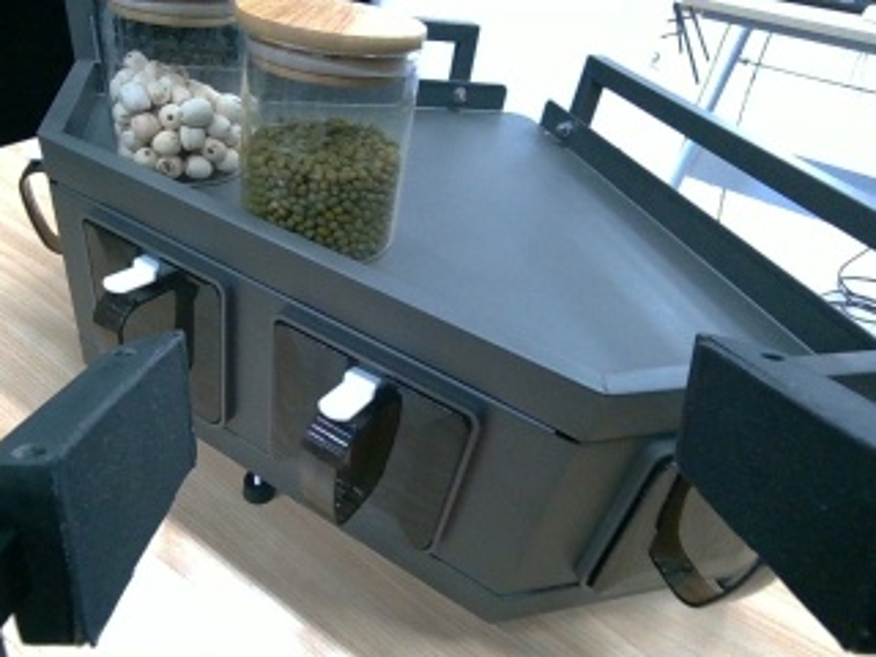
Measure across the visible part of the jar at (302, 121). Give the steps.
Physical size ≈ 5.8 cm
Opposite edges: (247, 113), (406, 138)
Apparent size = √((406 − 247)² + (138 − 113)²) = 161 px
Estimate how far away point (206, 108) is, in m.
0.26
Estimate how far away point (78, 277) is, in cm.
28.9
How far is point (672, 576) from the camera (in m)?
0.22
